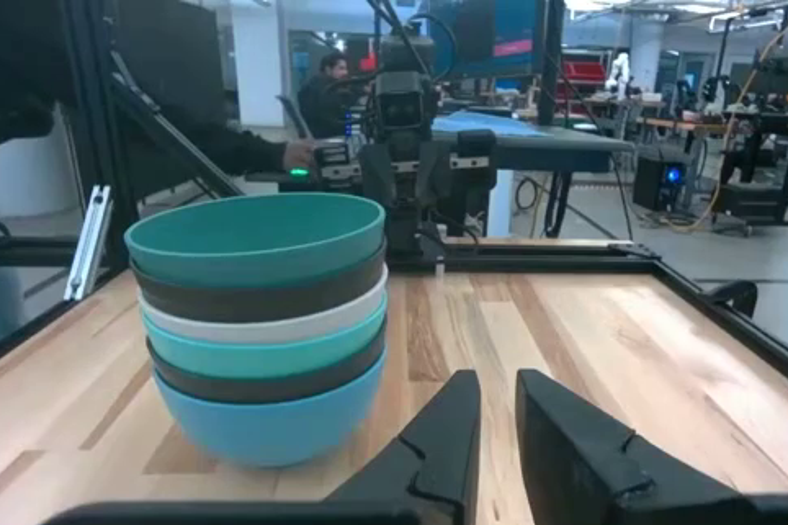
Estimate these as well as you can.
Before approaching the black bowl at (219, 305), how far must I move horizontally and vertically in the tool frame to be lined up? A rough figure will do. left 125 millimeters, then down 42 millimeters
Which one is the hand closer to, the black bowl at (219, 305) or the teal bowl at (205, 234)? the black bowl
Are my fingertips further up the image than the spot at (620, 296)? no
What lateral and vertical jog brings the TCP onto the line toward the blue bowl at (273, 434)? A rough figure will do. left 108 millimeters, then down 123 millimeters
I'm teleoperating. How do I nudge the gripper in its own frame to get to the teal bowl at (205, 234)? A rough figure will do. left 175 millimeters, then down 31 millimeters, then forward 257 millimeters
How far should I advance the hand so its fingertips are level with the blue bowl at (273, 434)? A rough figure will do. approx. 158 millimeters
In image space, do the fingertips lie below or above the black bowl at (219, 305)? below
